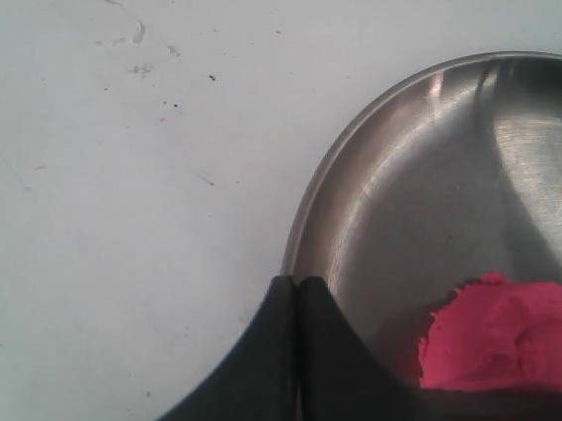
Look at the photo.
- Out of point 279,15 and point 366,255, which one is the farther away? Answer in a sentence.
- Point 279,15 is deeper.
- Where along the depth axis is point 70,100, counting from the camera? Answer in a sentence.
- Point 70,100 sits about 17.3 cm away.
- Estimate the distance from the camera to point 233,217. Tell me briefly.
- Maybe 16.9 cm.
